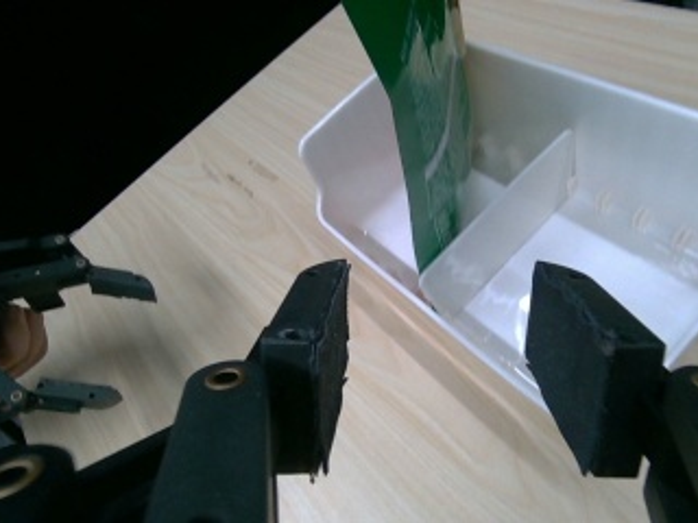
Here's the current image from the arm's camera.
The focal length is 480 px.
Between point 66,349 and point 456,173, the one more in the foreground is point 456,173.
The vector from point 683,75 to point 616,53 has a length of 6 cm.
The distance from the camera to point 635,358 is 7 cm.
